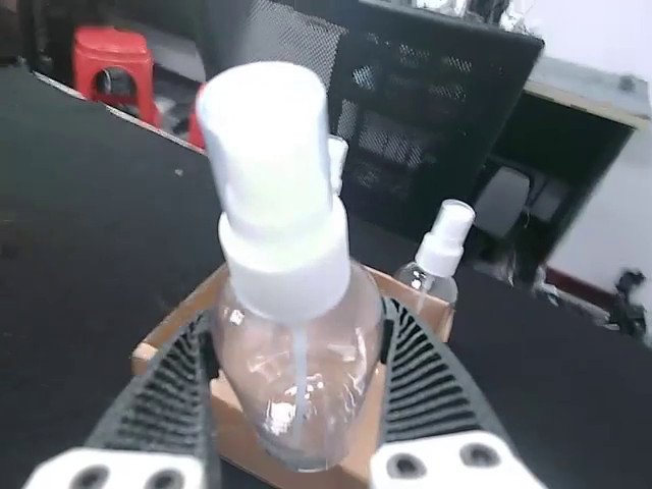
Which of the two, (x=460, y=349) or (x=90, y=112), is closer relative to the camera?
(x=460, y=349)

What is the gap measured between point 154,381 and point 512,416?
0.972 feet

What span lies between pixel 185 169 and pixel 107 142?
0.314 ft

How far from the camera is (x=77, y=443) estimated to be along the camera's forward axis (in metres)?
0.25

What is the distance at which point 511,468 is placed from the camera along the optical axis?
0.241 feet

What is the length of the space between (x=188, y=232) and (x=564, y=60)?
4.474 feet

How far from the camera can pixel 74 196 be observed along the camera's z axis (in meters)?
0.42

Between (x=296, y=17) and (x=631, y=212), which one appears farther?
(x=631, y=212)

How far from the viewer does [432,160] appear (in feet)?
2.12

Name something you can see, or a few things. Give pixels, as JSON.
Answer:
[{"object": "mesh chair", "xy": [428, 113]}]

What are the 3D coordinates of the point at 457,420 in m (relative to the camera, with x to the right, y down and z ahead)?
(0.025, 0.033, 0.086)

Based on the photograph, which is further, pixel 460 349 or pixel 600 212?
pixel 600 212

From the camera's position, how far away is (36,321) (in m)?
0.31

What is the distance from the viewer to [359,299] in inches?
4.43

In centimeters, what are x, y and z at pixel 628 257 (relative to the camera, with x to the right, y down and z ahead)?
(95.3, 5.6, 143.8)

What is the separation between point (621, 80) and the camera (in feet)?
4.29

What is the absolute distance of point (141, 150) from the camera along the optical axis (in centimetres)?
50.6

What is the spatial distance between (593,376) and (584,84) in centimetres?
118.6
